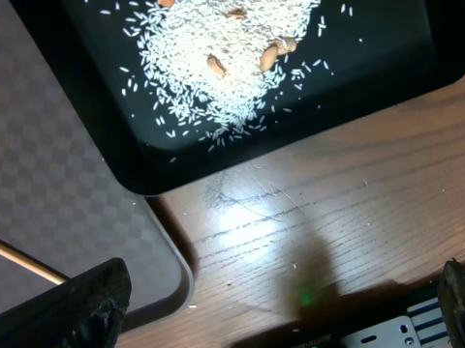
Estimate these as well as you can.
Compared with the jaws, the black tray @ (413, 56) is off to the right.
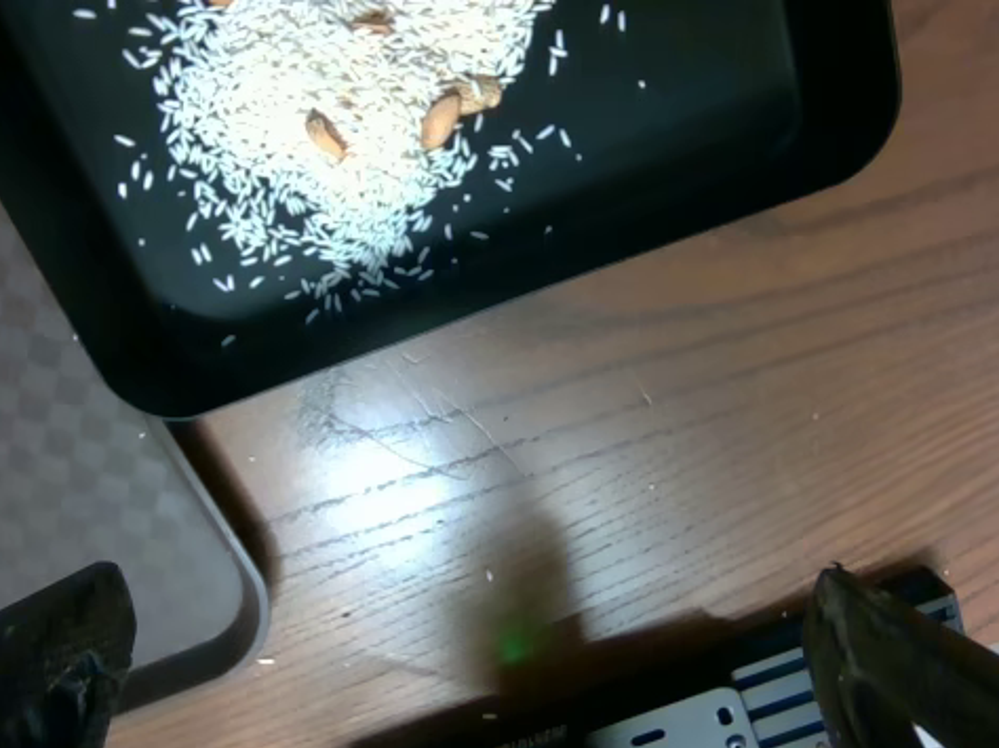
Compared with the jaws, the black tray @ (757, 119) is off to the right.
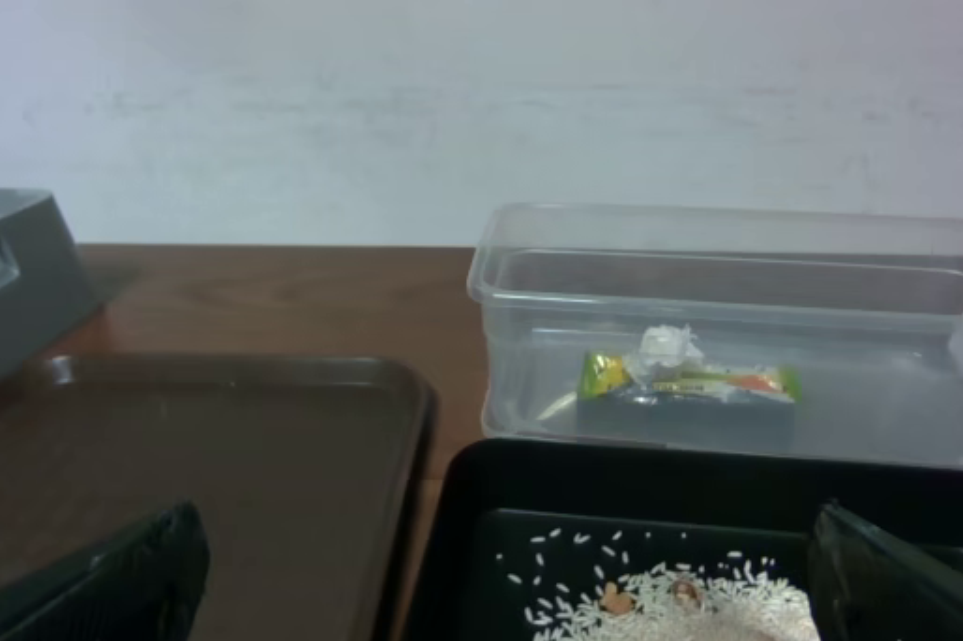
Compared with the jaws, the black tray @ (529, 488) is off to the right.
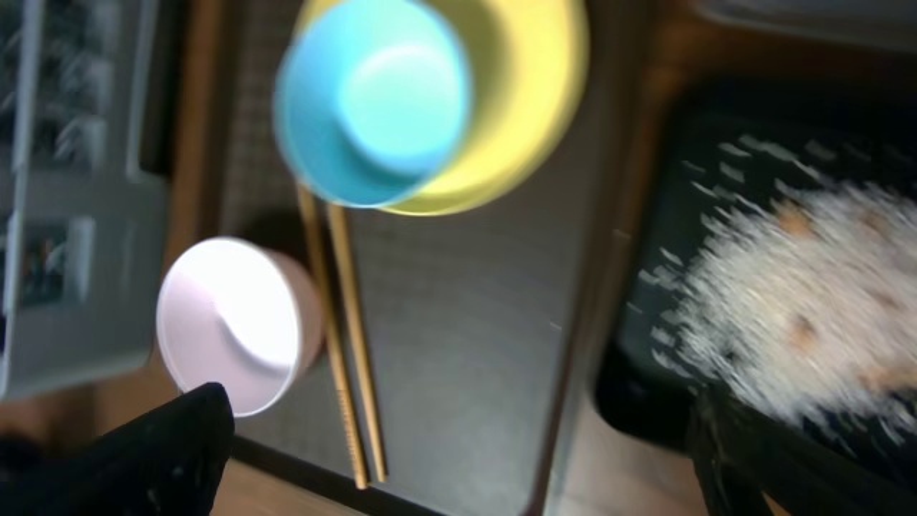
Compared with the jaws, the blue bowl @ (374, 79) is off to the left.
